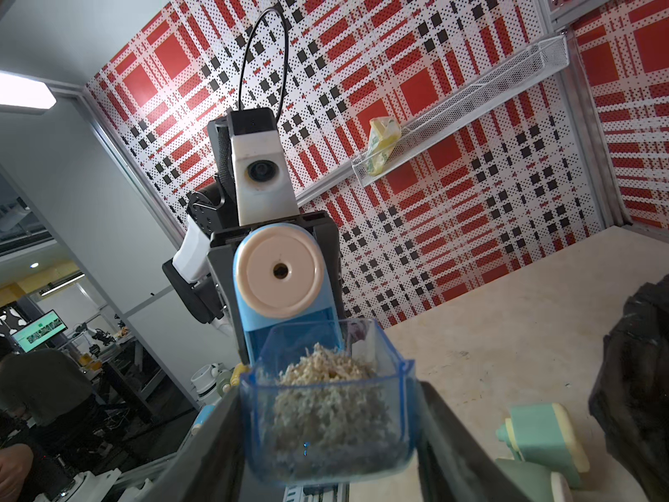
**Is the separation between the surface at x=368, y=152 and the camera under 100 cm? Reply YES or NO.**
YES

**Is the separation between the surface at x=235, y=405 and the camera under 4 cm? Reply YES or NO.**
NO

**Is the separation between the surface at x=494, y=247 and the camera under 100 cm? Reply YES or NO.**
YES

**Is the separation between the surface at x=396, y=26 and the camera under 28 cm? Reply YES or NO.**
NO

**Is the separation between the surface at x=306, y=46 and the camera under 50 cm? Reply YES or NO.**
NO

